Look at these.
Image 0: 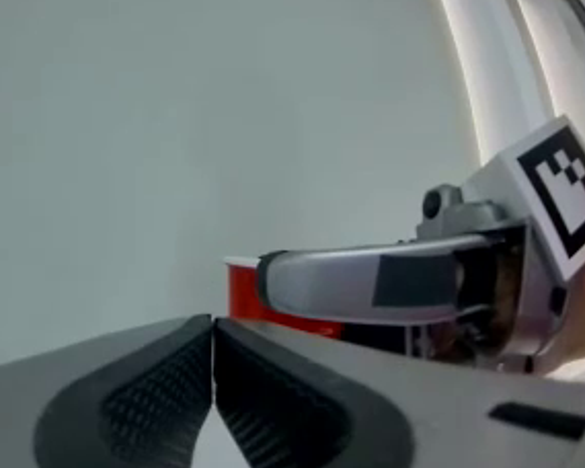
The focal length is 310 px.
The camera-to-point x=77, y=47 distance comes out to 388mm.
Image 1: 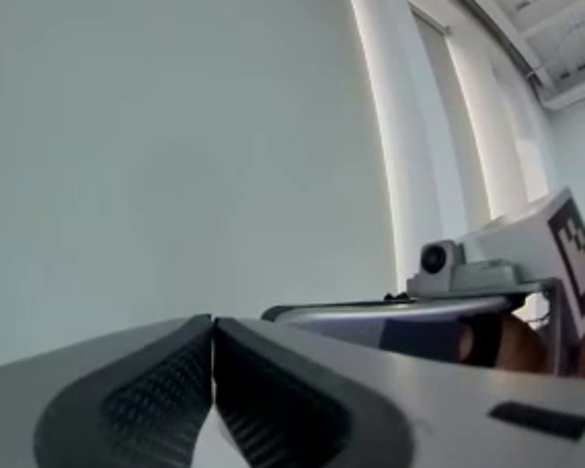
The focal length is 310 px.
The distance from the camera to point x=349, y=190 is 989mm.
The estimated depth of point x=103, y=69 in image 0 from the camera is 415mm.
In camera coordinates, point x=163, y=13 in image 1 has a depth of 641mm.
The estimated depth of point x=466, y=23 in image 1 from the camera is 1758mm.
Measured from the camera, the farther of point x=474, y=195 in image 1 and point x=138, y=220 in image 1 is point x=474, y=195 in image 1.
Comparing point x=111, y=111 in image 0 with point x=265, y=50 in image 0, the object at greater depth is point x=265, y=50 in image 0.
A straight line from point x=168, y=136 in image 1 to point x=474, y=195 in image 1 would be 1593mm long.
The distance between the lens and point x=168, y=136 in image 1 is 636mm.
